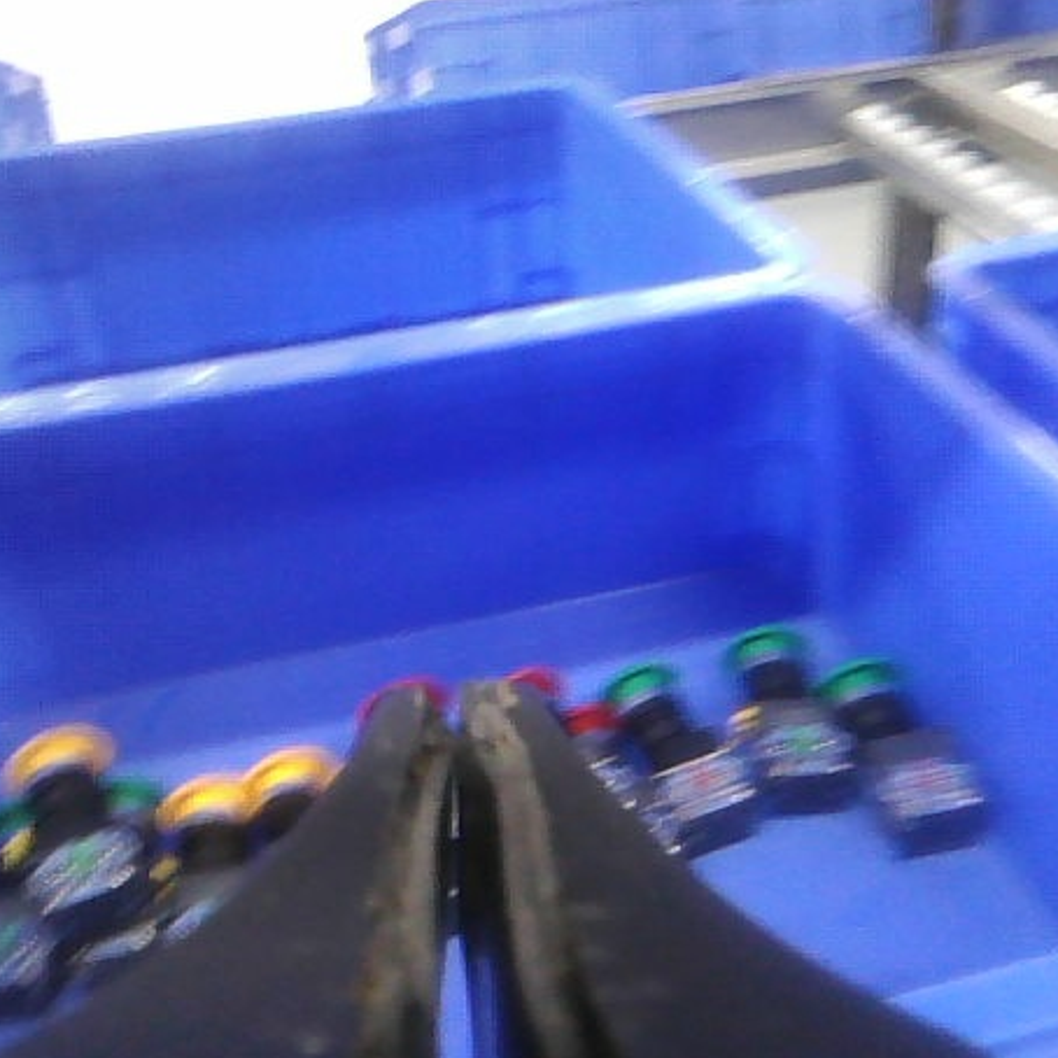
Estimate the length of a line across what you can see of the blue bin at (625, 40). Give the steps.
True span ~ 51.3 cm
Opposite edges: (369, 45), (735, 45)
Span in pixels = 735 - 369 = 366 px
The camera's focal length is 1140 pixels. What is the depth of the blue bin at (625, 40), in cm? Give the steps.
Distance from the camera = focal length * true span / span in pixels = 1140 * 51.3 / 366 = 159.8 cm
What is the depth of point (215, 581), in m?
0.515
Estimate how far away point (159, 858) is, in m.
0.440
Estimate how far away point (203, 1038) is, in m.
0.061
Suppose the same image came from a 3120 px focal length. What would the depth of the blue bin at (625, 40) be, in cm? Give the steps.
Distance from the camera = focal length * true span / span in pixels = 3120 * 51.3 / 366 = 437.3 cm
